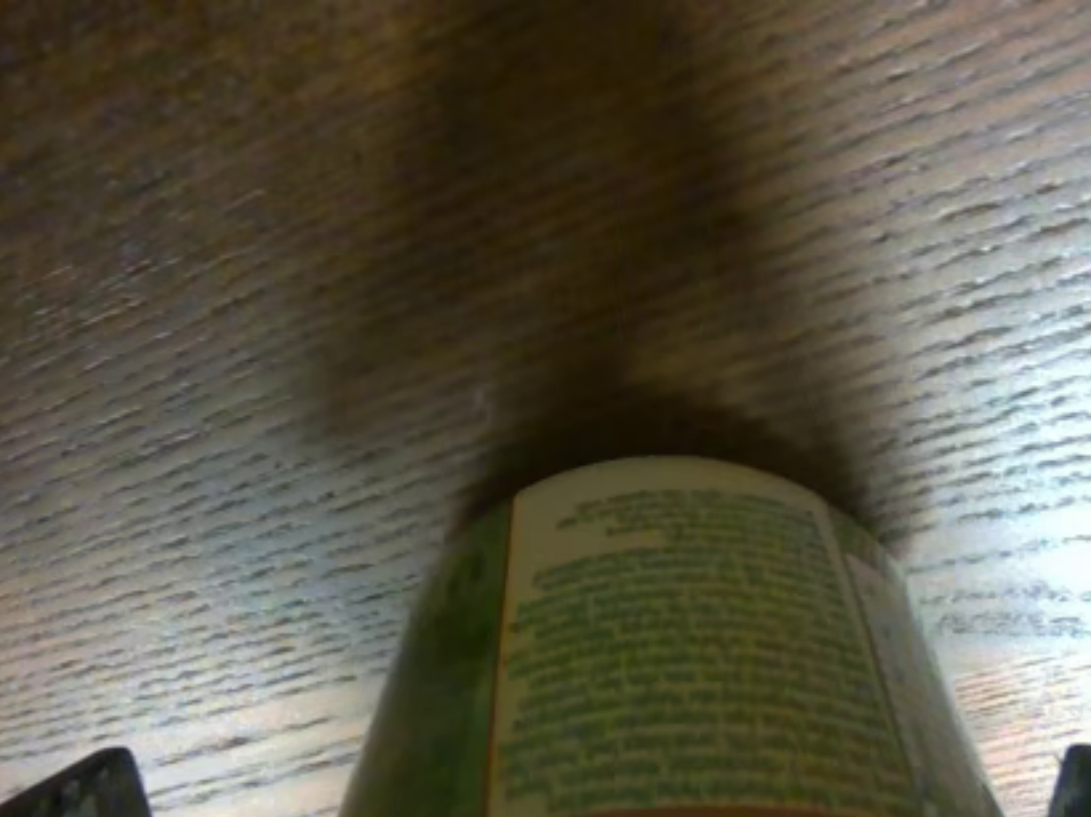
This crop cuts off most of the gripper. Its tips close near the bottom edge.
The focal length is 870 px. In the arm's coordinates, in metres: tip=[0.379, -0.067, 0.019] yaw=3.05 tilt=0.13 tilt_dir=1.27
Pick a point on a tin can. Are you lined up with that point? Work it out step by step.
Tin can: pixel (671, 775)
Going straight down, the gripper lands at: (612, 621)
Gap right in the image ≈ 0.006 m
Gap up in the image ≈ 0.030 m (measured in the arm's xy plane; from this camera angle, the point appears below the landing spot)
Image right, in the arm's axes = (cos(yaw), sin(yaw)) = (cos(3.05), sin(3.05)) = (-0.996, 0.091)
Image up, in the arm's axes = (-sin(yaw), cos(yaw)) = (-0.091, -0.996)
Move = gap right × image right + gap up × image up = 0.006 × (-0.996, 0.091) + 0.030 × (-0.091, -0.996) = (-0.009, -0.029) m
Target = tip + move = (0.379, -0.067) + (-0.009, -0.029) = (0.370, -0.096) m
Distance to move = √((-0.009)² + (-0.029)²) = 0.030 m
Lined up (within 0.02 m)? 0.030 ≥ 0.02, so no
